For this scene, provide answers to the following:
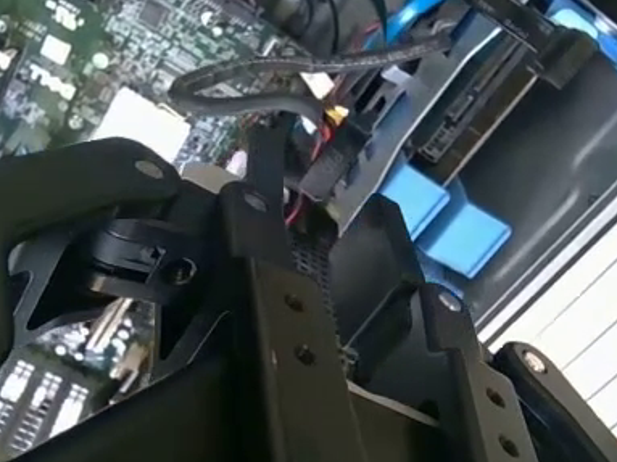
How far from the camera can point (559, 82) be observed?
16.2 cm

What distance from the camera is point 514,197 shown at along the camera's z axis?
0.279m

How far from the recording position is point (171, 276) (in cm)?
10.8

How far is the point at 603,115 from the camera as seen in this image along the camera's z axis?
10.02 inches

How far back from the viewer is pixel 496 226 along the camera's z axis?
240 millimetres

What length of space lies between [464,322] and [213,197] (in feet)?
0.170

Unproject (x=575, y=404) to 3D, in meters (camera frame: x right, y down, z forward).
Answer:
(0.046, 0.030, 0.111)

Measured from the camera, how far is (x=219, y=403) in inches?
3.14

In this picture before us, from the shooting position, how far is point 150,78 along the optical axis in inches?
13.69

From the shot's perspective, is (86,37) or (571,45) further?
(86,37)

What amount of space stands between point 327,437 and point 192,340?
3.6cm

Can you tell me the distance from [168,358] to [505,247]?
19.2 cm

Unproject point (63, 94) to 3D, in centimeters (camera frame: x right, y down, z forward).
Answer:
(-13.7, -7.7, 35.1)

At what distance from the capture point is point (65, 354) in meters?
0.445

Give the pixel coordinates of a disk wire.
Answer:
(326, 155)

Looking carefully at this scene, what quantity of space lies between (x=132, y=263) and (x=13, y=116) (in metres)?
0.298

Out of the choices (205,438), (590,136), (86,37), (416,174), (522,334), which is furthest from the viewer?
(522,334)

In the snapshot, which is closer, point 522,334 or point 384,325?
point 384,325
